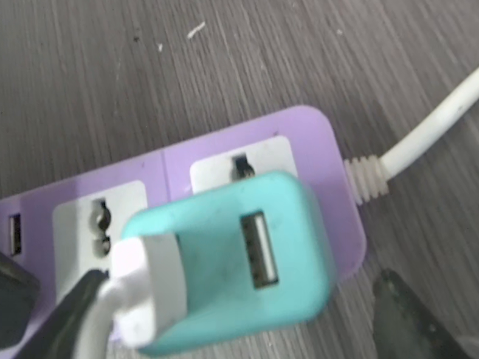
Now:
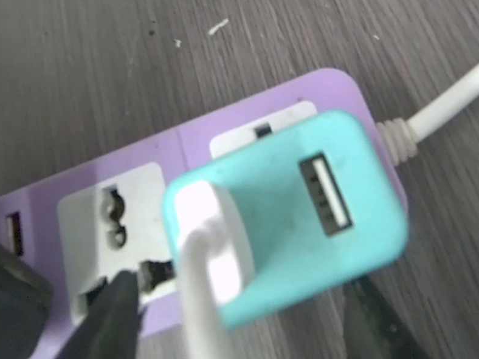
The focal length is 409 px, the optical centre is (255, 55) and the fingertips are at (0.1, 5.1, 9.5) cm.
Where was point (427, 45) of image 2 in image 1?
[386, 35]
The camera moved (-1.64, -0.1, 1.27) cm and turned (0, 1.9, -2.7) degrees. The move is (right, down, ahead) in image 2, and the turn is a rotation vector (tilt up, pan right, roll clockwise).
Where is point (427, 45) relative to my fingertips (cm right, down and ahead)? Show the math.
In image 1: (386, 35)
Lens distortion: small
Without the rotation = (386, 35) rotated by (0, -1.9, 2.7) degrees = (372, 41)
Shift in x = 372 - 427 = -55 px
Pixels from centre = 372 - 255 = 117 px
Depth = (focal length · move right - pixels from centre · move ahead) / shift = (409 · (-1.64) - 117 · 1.27) / (-55) = (-670.76 - 148.59) / (-55) = -819.35 / (-55) = 14.9 cm
Right of the camera = (x - centre x) · depth / focal length = (427 - 255) · 14.9 / 409 = 6.3 cm
Down from the camera = (y - centre y) · depth / focal length = (45 - 55) · 14.9 / 409 = -0.4 cm
Offset = (right, down, depth) - fingertips = (6.3, -0.4, 14.9) - (0.1, 5.1, 9.5) = (6.2, -5.5, 5.4) cm
Would closing now pinch that exact spot? no
